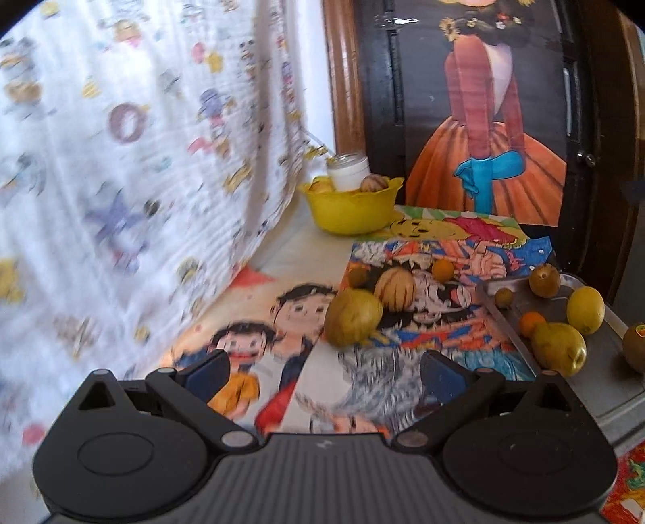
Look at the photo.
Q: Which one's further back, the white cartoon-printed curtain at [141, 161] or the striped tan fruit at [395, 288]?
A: The striped tan fruit
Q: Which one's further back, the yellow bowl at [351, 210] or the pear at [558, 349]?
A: The yellow bowl
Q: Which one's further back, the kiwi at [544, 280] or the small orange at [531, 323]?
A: The kiwi
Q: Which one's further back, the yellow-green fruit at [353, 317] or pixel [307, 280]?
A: Pixel [307, 280]
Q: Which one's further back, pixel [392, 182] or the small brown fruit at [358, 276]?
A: Pixel [392, 182]
